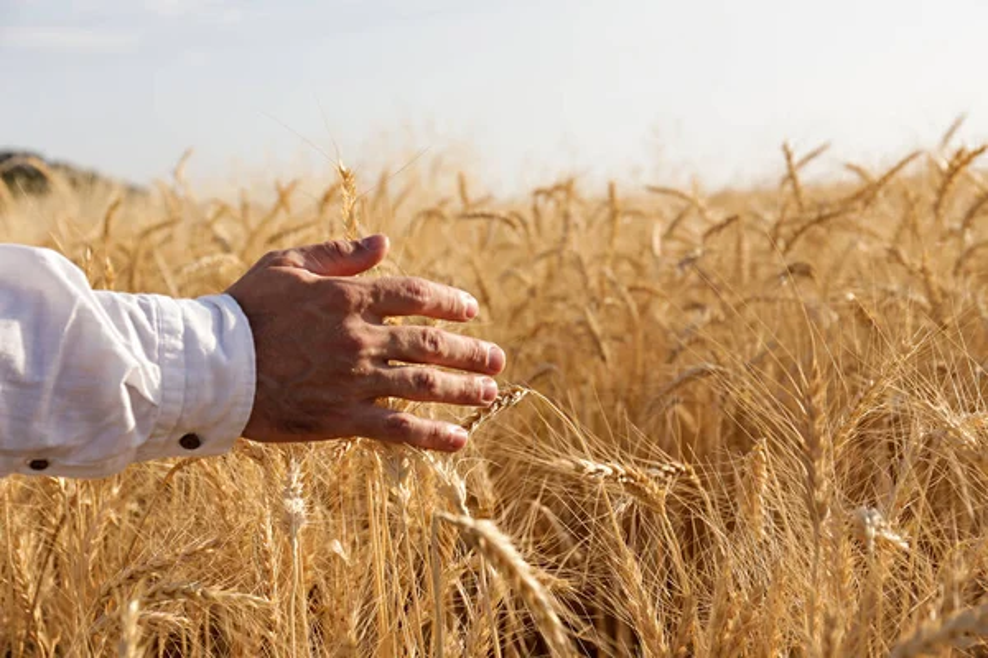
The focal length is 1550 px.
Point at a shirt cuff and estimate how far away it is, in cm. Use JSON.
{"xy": [201, 379], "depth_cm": 99.0}
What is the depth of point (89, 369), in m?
0.97
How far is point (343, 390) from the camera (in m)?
1.00
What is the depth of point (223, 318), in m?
1.01
